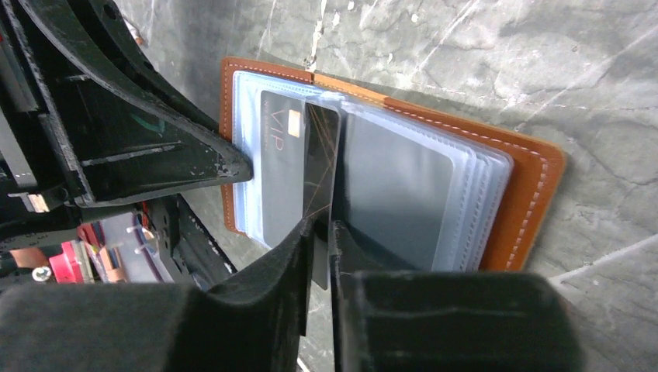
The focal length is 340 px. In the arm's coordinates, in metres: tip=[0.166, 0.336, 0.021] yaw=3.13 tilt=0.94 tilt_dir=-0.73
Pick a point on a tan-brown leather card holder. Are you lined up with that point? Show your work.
Tan-brown leather card holder: pixel (540, 160)
Spot straight below the gripper: (322, 226)
Error right in the picture ≈ 0.078 m
Error up in the picture ≈ 0.042 m
Picture right, in the arm's axes = (cos(yaw), sin(yaw)) = (cos(3.13), sin(3.13)) = (-1.000, 0.012)
Picture up, in the arm's axes = (-sin(yaw), cos(yaw)) = (-0.012, -1.000)
Move = error right × picture right + error up × picture up = 0.078 × (-1.000, 0.012) + 0.042 × (-0.012, -1.000) = (-0.079, -0.041) m
Goal = tip + move = (0.166, 0.336) + (-0.079, -0.041) = (0.087, 0.295) m
Distance to move = √((-0.079)² + (-0.041)²) = 0.089 m
Lined up (within 0.02 m)? 0.089 ≥ 0.02, so no
